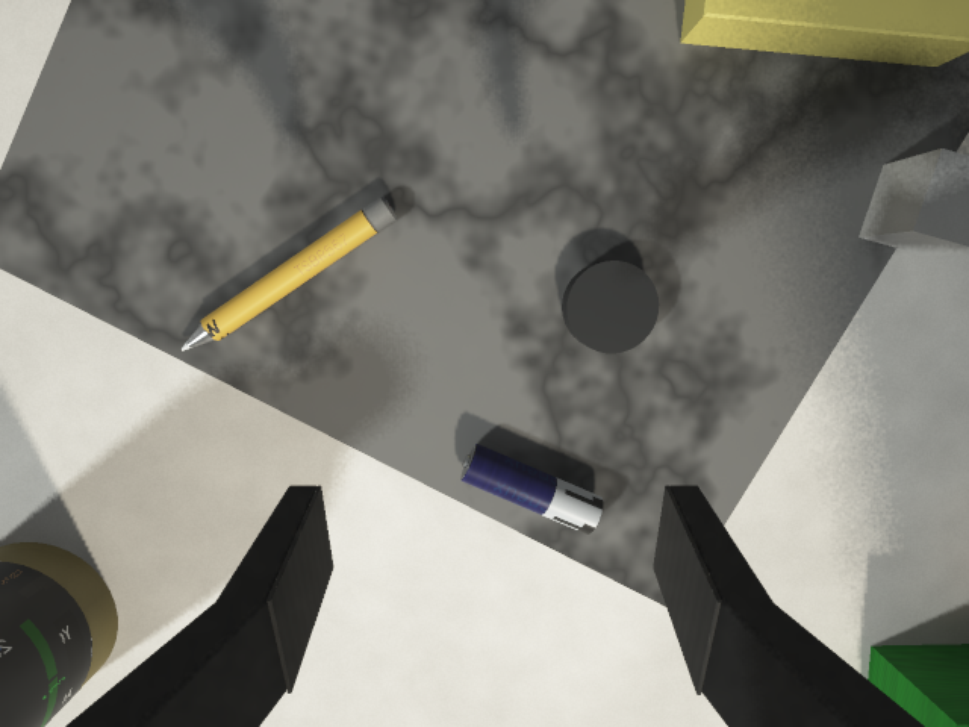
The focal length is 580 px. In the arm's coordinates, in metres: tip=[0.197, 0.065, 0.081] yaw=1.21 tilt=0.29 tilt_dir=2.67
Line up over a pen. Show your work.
Pen: pixel (294, 273)
Going straight down, the gripper lands at: (483, 411)
Gap right in the picture ~ -0.064 m
Gap up in the picture ~ 0.050 m
Picture right, in the arm's axes = (cos(yaw), sin(yaw)) = (cos(1.21), sin(1.21)) = (0.353, 0.936)
Picture up, in the arm's axes = (-sin(yaw), cos(yaw)) = (-0.936, 0.353)
Move = gap right * picture right + gap up * picture up = -0.064 * (0.353, 0.936) + 0.050 * (-0.936, 0.353) = (-0.069, -0.042) m
Goal = tip + move = (0.197, 0.065) + (-0.069, -0.042) = (0.128, 0.023) m
Distance to move = sqrt((-0.069)**2 + (-0.042)**2) = 0.081 m
Lined up already (within 0.02 m)? 0.081 >= 0.02, so no
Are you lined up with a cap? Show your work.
Cap: pixel (610, 306)
Going straight down, the gripper lands at: (483, 411)
Gap right in the picture ~ 0.042 m
Gap up in the picture ~ 0.038 m
Picture right, in the arm's axes = (cos(yaw), sin(yaw)) = (cos(1.21), sin(1.21)) = (0.353, 0.936)
Picture up, in the arm's axes = (-sin(yaw), cos(yaw)) = (-0.936, 0.353)
Move = gap right * picture right + gap up * picture up = 0.042 * (0.353, 0.936) + 0.038 * (-0.936, 0.353) = (-0.021, 0.053) m
Goal = tip + move = (0.197, 0.065) + (-0.021, 0.053) = (0.176, 0.118) m
Distance to move = sqrt((-0.021)**2 + 0.053**2) = 0.057 m
Lined up (within 0.02 m)? 0.057 >= 0.02, so no
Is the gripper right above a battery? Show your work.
Battery: pixel (532, 489)
Going straight down, the gripper lands at: (483, 411)
Gap right in the picture ~ 0.016 m
Gap up in the picture ~ -0.025 m
Picture right, in the arm's axes = (cos(yaw), sin(yaw)) = (cos(1.21), sin(1.21)) = (0.353, 0.936)
Picture up, in the arm's axes = (-sin(yaw), cos(yaw)) = (-0.936, 0.353)
Move = gap right * picture right + gap up * picture up = 0.016 * (0.353, 0.936) + (-0.025) * (-0.936, 0.353) = (0.029, 0.006) m
Goal = tip + move = (0.197, 0.065) + (0.029, 0.006) = (0.226, 0.071) m
Distance to move = sqrt(0.029**2 + 0.006**2) = 0.030 m
Lined up (within 0.02 m)? 0.030 >= 0.02, so no
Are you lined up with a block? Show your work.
Block: pixel (922, 205)
Going straight down, the gripper lands at: (483, 411)
Gap right in the picture ~ 0.134 m
Gap up in the picture ~ 0.070 m
Picture right, in the arm's axes = (cos(yaw), sin(yaw)) = (cos(1.21), sin(1.21)) = (0.353, 0.936)
Picture up, in the arm's axes = (-sin(yaw), cos(yaw)) = (-0.936, 0.353)
Move = gap right * picture right + gap up * picture up = 0.134 * (0.353, 0.936) + 0.070 * (-0.936, 0.353) = (-0.018, 0.150) m
Goal = tip + move = (0.197, 0.065) + (-0.018, 0.150) = (0.179, 0.215) m
Distance to move = sqrt((-0.018)**2 + 0.150**2) = 0.151 m
Lined up (within 0.02 m)? 0.151 >= 0.02, so no
